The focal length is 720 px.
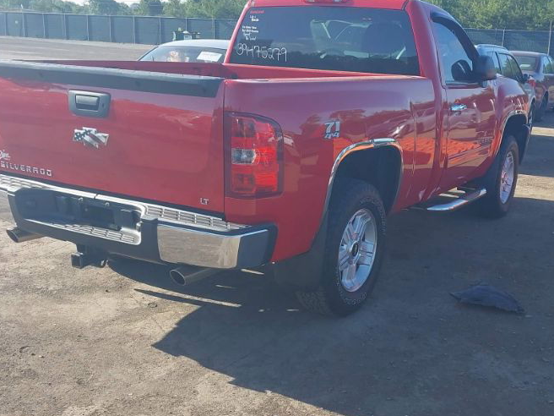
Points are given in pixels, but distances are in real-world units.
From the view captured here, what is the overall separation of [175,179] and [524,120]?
18.1 ft

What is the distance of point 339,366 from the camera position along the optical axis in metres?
4.26

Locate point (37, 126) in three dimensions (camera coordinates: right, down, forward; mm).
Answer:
(-1465, -500, 4509)

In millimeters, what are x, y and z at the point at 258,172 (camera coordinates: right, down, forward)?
(-94, -185, 3809)

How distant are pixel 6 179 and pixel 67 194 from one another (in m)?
0.62

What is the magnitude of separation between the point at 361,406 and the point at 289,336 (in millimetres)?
951

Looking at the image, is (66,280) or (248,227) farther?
(66,280)

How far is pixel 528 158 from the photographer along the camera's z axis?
11.8 m

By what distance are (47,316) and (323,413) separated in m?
2.17

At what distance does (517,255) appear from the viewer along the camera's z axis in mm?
6440

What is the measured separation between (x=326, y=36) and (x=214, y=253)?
2917mm

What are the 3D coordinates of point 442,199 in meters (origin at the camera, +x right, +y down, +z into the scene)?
(1.60, -0.09, 6.87)

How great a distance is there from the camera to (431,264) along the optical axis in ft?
20.3

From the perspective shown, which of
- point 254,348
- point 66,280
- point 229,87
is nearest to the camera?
point 229,87

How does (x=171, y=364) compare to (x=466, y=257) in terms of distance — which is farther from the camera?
(x=466, y=257)

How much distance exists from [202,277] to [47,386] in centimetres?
102

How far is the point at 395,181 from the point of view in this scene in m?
5.26

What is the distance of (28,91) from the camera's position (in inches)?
177

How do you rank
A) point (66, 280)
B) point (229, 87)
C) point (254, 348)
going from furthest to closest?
1. point (66, 280)
2. point (254, 348)
3. point (229, 87)

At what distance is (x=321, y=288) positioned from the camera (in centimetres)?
462

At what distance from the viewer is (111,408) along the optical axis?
3790 millimetres

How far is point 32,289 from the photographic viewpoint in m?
5.42
